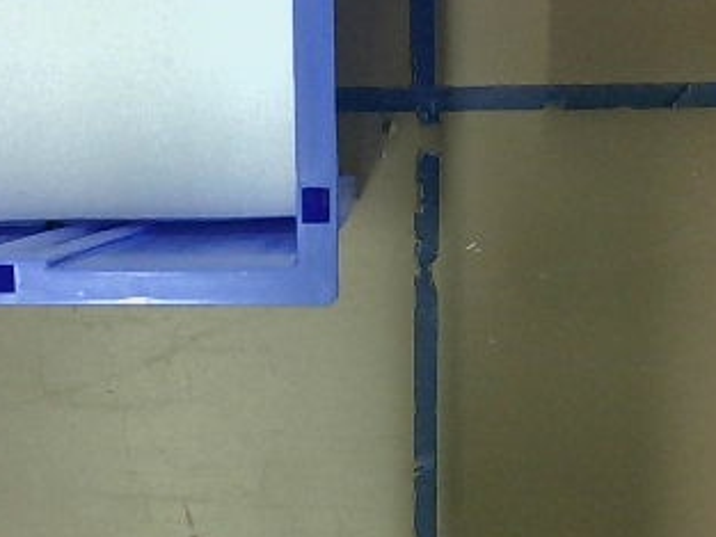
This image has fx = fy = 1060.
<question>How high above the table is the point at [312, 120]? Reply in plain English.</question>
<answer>The point at [312, 120] is 13.4cm above the table.</answer>
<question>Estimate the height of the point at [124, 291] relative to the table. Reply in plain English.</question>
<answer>Measured up from the table, the point at [124, 291] is at 14.2cm.</answer>
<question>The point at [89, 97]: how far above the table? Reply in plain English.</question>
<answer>Relative to the table, the height of the point at [89, 97] is 3.0cm.</answer>
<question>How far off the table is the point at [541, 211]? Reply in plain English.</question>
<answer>The point at [541, 211] is 0.0cm above the table.</answer>
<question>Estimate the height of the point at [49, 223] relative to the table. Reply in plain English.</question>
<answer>Measured up from the table, the point at [49, 223] is at 3.1cm.</answer>
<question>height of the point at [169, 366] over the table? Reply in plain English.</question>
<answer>Relative to the table, the height of the point at [169, 366] is 0.0cm.</answer>
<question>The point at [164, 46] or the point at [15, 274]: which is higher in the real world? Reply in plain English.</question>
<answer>The one that's higher is the point at [15, 274].</answer>
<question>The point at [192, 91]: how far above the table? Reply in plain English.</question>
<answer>Relative to the table, the height of the point at [192, 91] is 3.0cm.</answer>
